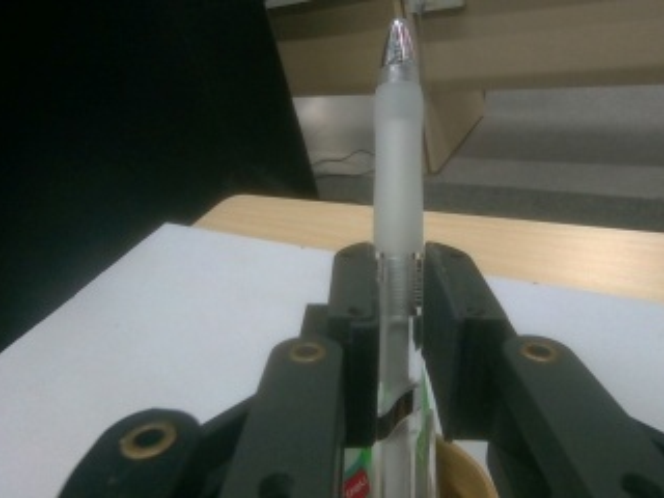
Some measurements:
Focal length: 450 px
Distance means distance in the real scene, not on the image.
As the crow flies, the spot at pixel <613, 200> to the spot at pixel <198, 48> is 129.2 cm.
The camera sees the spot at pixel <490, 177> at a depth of 167.3 cm.
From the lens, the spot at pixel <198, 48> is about 101.1 cm away.
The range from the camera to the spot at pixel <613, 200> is 139.6 cm.
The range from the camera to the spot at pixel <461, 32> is 135.9 cm.
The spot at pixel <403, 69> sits 8.5 cm from the camera.
